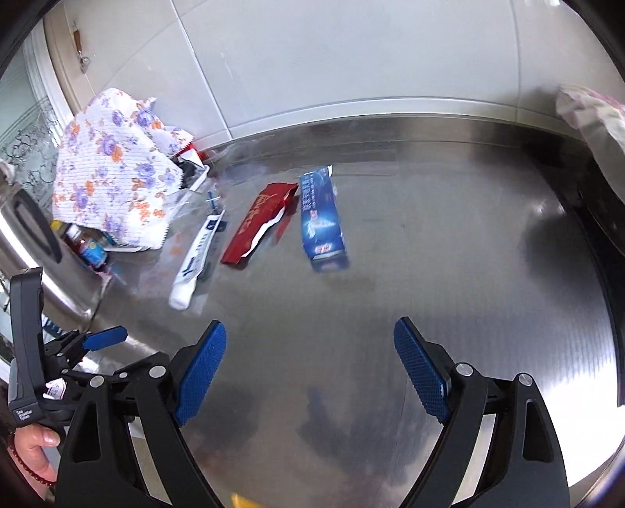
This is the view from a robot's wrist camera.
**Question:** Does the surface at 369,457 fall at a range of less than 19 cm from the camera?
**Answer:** Yes

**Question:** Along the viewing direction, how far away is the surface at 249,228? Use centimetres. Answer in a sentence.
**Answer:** The surface at 249,228 is at a depth of 28.8 cm.

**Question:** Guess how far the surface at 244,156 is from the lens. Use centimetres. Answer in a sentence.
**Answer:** The z-distance from the camera to the surface at 244,156 is 47.6 cm.

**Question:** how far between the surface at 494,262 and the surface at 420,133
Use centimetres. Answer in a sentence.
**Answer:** The surface at 494,262 and the surface at 420,133 are 27.7 cm apart.

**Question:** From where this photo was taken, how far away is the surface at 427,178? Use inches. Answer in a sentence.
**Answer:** The distance between the lens and the surface at 427,178 is 11.3 in.

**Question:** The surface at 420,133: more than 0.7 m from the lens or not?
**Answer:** No

